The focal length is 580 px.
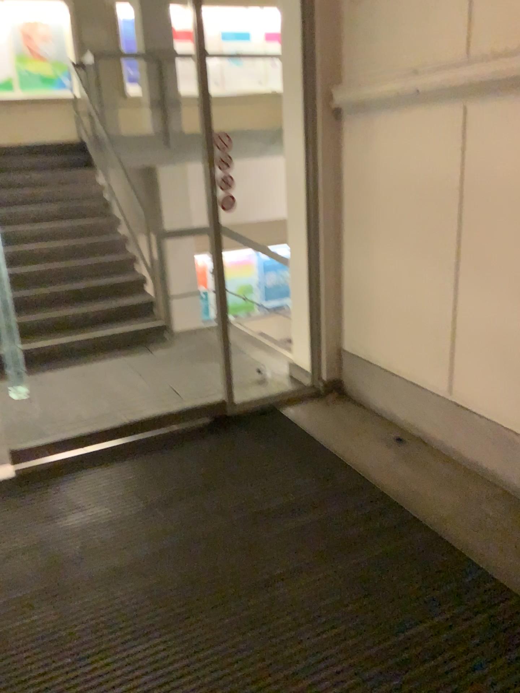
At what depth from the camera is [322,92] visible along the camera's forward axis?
3248 millimetres

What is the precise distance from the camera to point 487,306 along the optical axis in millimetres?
2555

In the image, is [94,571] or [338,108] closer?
[94,571]

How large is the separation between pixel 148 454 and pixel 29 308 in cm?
236

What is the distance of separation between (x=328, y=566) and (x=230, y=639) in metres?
0.49

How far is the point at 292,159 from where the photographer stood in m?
3.45

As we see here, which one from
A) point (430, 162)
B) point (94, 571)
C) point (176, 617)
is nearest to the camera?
point (176, 617)

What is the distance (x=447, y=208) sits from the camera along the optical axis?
2.66m

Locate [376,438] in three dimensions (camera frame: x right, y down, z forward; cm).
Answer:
(66, 56, 321)

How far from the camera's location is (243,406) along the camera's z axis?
369 centimetres

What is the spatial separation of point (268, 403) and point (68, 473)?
1312 millimetres

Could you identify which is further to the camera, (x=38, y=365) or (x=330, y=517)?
(x=38, y=365)

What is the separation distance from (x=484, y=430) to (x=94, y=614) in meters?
1.86

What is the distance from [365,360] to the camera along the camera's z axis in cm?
353

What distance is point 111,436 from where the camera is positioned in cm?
345

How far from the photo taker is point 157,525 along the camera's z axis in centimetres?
257

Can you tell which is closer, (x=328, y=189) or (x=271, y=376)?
(x=328, y=189)

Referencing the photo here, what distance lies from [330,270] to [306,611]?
2062 mm

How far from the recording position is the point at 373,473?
284 centimetres

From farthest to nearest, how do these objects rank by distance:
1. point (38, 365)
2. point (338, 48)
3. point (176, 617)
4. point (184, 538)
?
point (38, 365) > point (338, 48) > point (184, 538) > point (176, 617)

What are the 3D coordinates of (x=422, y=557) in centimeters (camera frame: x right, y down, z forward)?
(64, 85, 225)

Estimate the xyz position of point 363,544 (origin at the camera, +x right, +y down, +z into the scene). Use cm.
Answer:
(42, 84, 235)

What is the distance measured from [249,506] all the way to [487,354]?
50.8 inches
